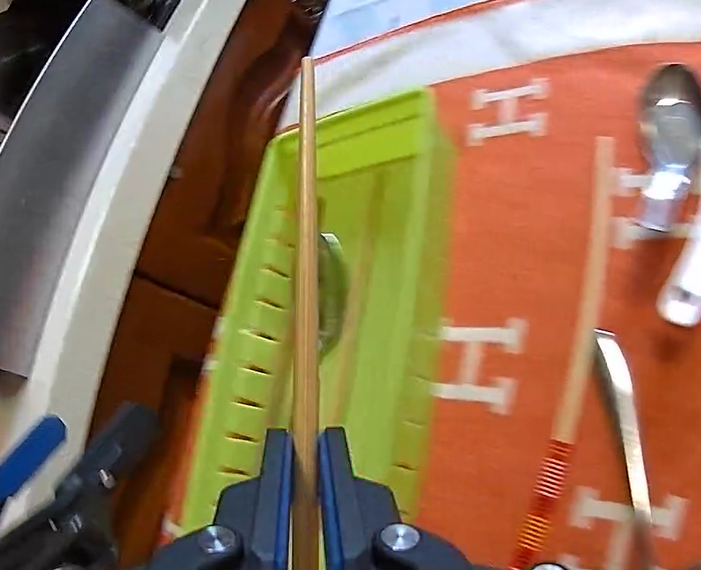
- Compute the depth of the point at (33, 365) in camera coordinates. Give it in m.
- 0.316 meters
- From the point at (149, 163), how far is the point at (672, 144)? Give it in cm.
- 35.0 centimeters
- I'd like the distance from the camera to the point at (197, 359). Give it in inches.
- 16.1 inches
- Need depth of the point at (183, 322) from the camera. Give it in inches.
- 15.7 inches
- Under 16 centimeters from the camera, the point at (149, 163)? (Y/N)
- N
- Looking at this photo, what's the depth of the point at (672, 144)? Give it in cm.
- 19.1 centimeters
